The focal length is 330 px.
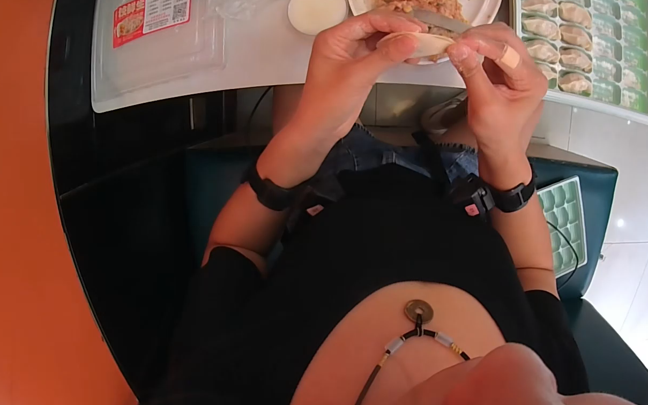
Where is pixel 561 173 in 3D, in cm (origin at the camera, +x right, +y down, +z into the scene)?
(61.1, -8.8, 69.0)

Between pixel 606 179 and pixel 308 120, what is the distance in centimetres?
89.9

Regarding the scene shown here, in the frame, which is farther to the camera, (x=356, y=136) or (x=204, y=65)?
(x=356, y=136)

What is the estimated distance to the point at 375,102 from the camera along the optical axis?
112.7cm

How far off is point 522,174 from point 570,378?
212mm

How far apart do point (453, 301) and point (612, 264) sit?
1818mm

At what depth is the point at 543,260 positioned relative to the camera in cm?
35.0

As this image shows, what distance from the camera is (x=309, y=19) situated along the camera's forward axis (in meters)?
0.366

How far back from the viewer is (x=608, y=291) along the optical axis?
1.316m

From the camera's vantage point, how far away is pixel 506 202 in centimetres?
31.8

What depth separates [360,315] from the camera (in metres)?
0.228

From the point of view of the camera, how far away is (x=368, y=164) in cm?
56.0

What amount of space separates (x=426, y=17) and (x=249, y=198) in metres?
0.297

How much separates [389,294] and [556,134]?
4.207 ft

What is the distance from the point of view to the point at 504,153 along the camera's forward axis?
272 millimetres

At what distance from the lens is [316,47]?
25.6 centimetres

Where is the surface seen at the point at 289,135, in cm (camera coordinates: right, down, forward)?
(-3.2, -6.1, 29.6)

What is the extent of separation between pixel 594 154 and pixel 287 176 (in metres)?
1.432

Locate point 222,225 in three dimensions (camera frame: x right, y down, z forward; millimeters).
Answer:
(-127, 27, 394)
